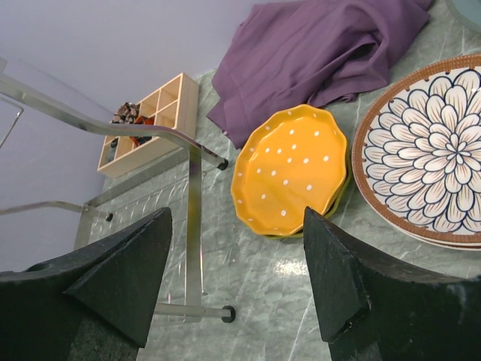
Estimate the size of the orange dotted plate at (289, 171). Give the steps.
Actual span ≈ 19.2 cm
Edge pixels: (254, 232), (325, 111)
Span in the image = sqrt((325 - 254)^2 + (232 - 111)^2) = 140 px
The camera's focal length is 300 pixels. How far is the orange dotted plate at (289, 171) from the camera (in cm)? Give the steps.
Depth = focal length * actual span / span in the image = 300 * 19.2 / 140 = 41.1 cm
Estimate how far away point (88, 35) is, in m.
0.67
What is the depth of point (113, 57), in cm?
72.3
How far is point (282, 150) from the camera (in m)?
0.45
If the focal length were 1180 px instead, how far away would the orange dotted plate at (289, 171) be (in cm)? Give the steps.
Depth = focal length * actual span / span in the image = 1180 * 19.2 / 140 = 161.8 cm
